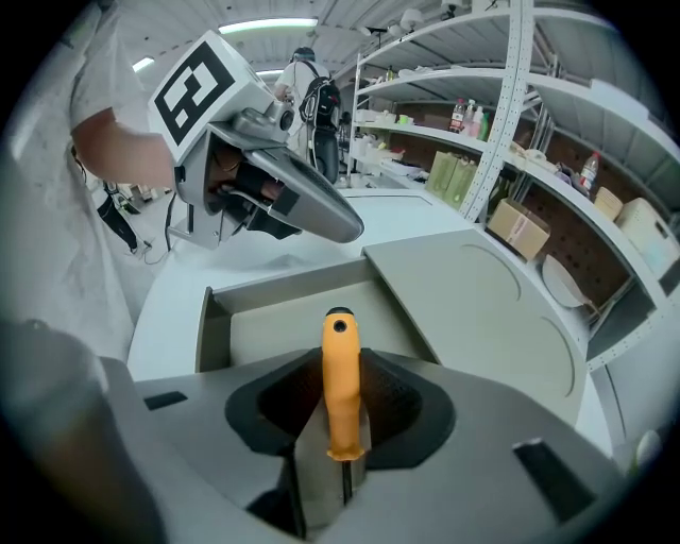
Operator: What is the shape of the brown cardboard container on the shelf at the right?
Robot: The brown cardboard container is box-shaped.
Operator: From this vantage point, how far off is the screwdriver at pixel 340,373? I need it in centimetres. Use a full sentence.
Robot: The camera depth at the screwdriver at pixel 340,373 is 9.5 cm.
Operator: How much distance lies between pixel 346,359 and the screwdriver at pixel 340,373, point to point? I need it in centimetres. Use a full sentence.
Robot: distance from pixel 346,359 to the screwdriver at pixel 340,373 is roughly 1.0 cm
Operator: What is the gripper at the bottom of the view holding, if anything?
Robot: An orange-handled screwdriver
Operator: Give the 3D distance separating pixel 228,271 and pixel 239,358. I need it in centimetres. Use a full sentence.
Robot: In the real scene, pixel 228,271 and pixel 239,358 are separated by 11.0 cm, point to point.
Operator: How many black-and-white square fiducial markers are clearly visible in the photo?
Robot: One black-and-white square fiducial marker is clearly visible.
